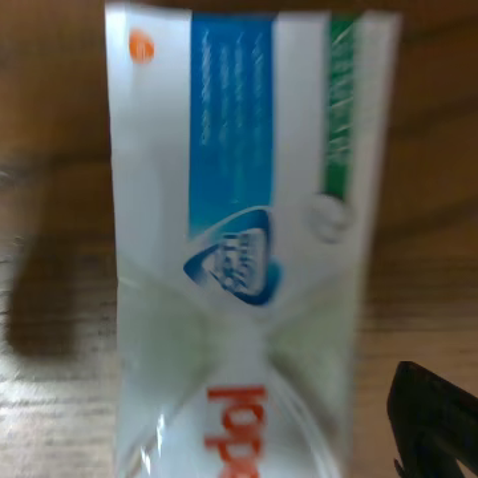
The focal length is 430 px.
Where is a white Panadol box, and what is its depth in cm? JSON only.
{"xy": [250, 93], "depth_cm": 10.0}
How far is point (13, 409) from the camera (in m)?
0.115
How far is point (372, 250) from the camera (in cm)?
10.8
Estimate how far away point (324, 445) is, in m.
0.117
